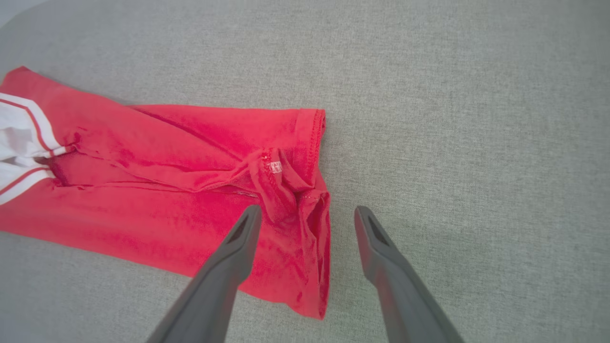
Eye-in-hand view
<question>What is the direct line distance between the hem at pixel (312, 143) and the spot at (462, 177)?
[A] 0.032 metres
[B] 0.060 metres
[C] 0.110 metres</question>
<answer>C</answer>
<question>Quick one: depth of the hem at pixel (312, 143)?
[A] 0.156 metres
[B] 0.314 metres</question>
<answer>A</answer>
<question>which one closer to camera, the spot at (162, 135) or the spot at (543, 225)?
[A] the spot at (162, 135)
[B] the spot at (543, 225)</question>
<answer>B</answer>
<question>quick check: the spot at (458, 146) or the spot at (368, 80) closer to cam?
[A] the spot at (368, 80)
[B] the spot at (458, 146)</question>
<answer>B</answer>
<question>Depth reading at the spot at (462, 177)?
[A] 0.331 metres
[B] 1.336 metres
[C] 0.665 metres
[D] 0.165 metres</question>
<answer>D</answer>
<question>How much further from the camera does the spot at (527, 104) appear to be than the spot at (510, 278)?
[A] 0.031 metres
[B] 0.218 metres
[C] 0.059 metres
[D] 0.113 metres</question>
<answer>A</answer>
